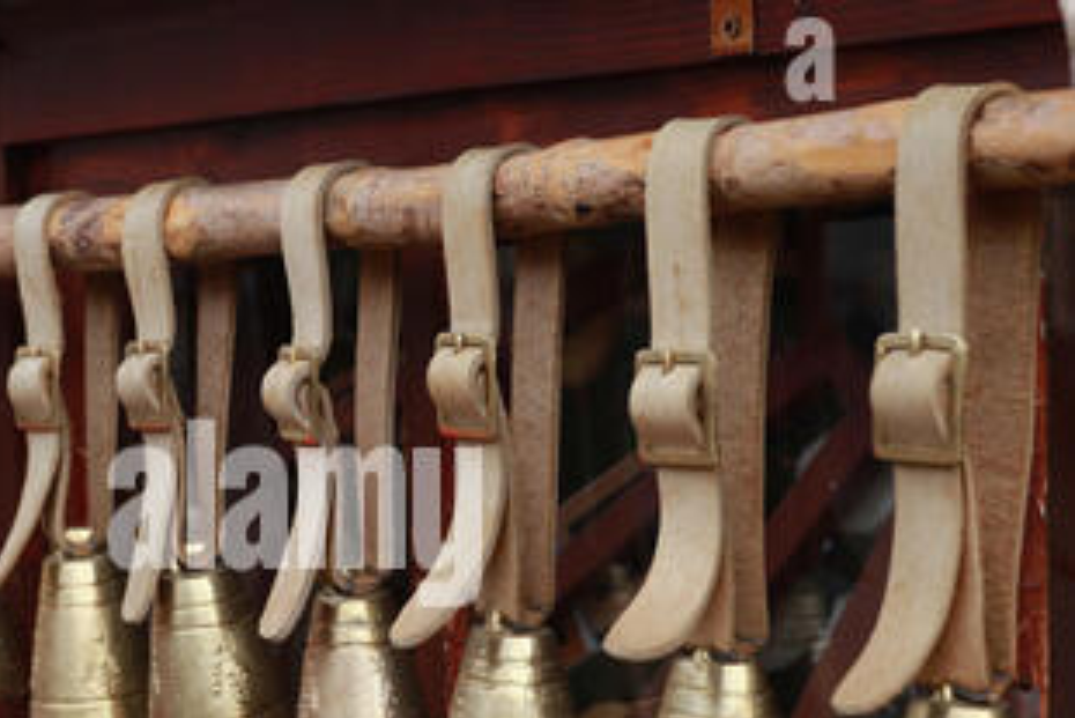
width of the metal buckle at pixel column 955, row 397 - 3.3 centimetres
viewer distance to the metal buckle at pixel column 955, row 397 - 108.9 centimetres
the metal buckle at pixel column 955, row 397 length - 5.0 centimetres
